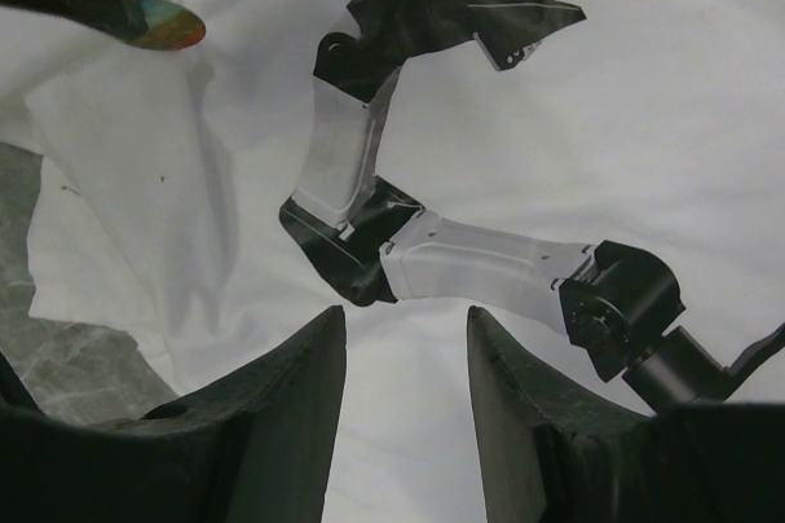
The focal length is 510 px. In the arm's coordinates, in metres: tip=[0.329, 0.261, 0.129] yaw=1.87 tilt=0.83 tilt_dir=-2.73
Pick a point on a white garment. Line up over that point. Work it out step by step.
White garment: at (661, 128)
Where the gripper would land: (442, 279)
Offset right in the picture: about 0.105 m
Offset up in the picture: about 0.072 m
Picture right, in the arm's axes = (cos(yaw), sin(yaw)) = (cos(1.87), sin(1.87)) = (-0.295, 0.956)
Picture up, in the arm's axes = (-sin(yaw), cos(yaw)) = (-0.956, -0.295)
Move = offset right * picture right + offset up * picture up = 0.105 * (-0.295, 0.956) + 0.072 * (-0.956, -0.295) = (-0.100, 0.079) m
Target = tip + move = (0.329, 0.261) + (-0.100, 0.079) = (0.229, 0.340) m
Length of the move = sqrt((-0.100)^2 + 0.079^2) = 0.127 m
Lined up before moving (within 0.02 m)? 0.127 >= 0.02, so no
